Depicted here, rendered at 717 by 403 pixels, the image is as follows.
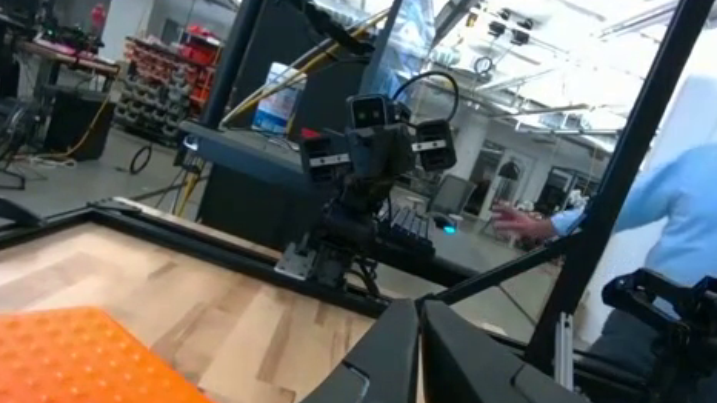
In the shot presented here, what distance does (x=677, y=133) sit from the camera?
144.67 inches

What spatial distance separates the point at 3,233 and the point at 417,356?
2.132 ft

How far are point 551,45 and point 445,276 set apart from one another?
4.485m

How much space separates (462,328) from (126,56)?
5.622 metres

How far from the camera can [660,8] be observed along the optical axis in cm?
443.1

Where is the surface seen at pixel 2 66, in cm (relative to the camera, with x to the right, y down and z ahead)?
(-257.1, -96.8, 371.7)

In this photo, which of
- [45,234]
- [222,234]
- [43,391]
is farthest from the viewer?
[222,234]

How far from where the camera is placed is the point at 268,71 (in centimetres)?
143.0

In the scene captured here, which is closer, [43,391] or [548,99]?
[43,391]

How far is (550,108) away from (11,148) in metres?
4.524

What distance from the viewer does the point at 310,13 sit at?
129.4 centimetres

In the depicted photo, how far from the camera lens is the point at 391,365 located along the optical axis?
0.237ft

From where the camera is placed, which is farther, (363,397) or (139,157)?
(139,157)

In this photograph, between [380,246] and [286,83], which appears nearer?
[380,246]

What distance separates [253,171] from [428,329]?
108.5cm

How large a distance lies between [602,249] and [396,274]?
40.8cm

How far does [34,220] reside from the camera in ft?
2.037

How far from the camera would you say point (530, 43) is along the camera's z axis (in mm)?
4877

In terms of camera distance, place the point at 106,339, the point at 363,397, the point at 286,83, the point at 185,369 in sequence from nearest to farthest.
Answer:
the point at 363,397 → the point at 106,339 → the point at 185,369 → the point at 286,83

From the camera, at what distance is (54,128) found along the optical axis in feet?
12.486

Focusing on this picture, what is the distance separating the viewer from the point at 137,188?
392.1 centimetres

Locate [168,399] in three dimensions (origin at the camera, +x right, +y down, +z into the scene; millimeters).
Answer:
(-121, 126, 311)

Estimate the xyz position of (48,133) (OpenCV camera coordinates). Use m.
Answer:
(-2.288, -0.502, 3.766)
